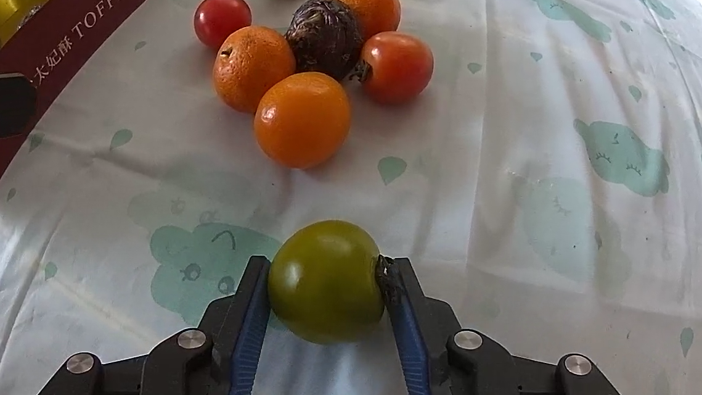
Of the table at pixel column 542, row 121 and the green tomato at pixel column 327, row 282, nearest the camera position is the green tomato.
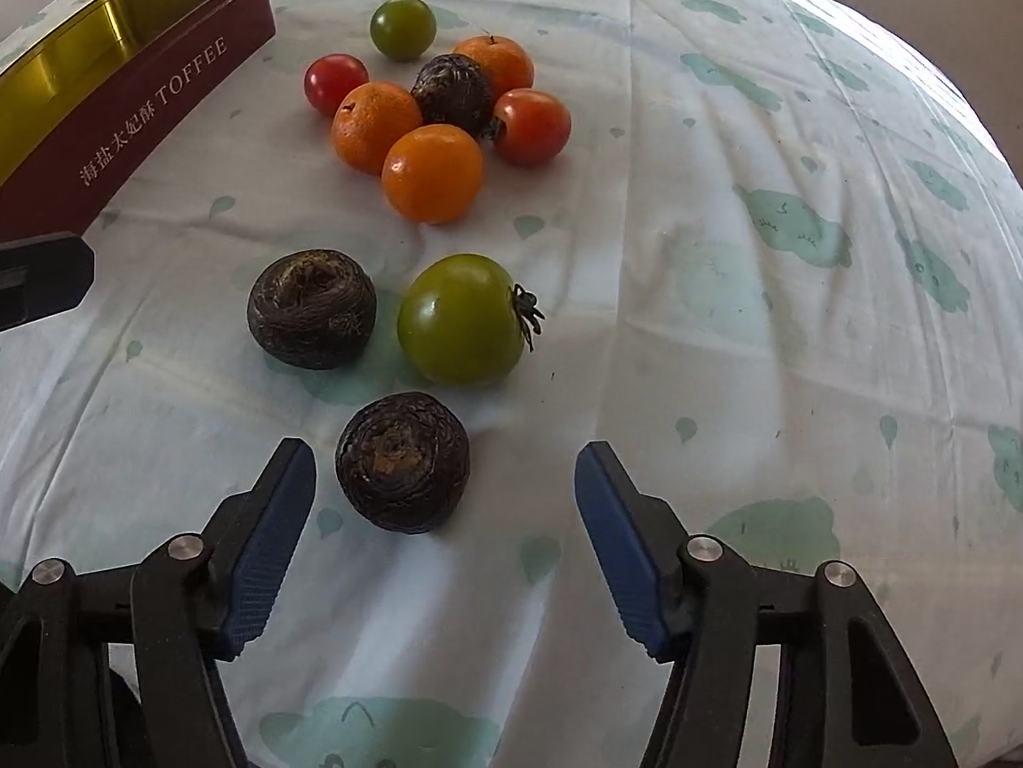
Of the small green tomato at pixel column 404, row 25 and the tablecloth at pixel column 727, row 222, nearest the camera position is the tablecloth.
